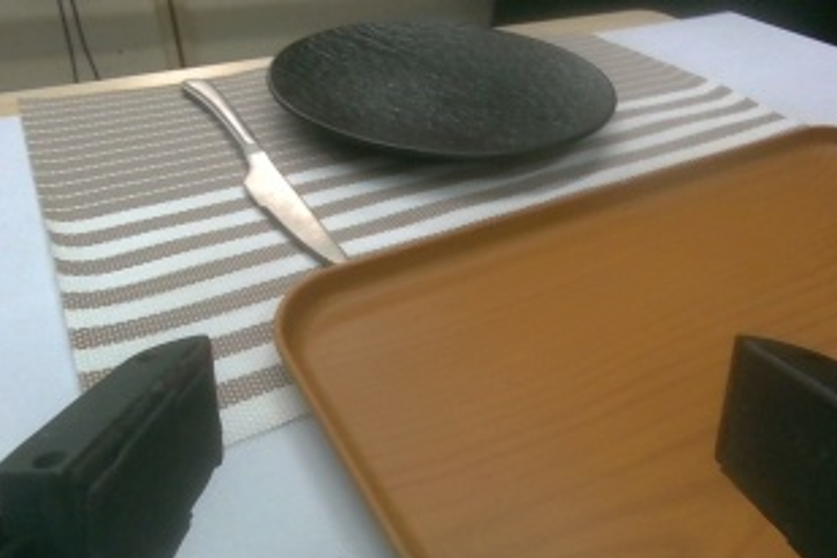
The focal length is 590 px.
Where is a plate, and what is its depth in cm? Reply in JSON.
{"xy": [442, 90], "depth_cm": 37.4}
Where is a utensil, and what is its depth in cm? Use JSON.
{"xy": [269, 188], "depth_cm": 28.7}
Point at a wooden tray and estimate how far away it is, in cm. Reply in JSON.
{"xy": [505, 353], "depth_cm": 21.3}
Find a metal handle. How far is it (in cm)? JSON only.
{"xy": [199, 88], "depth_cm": 36.6}
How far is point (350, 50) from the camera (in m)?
0.391
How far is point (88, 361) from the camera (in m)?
0.202
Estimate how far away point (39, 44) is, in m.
1.085
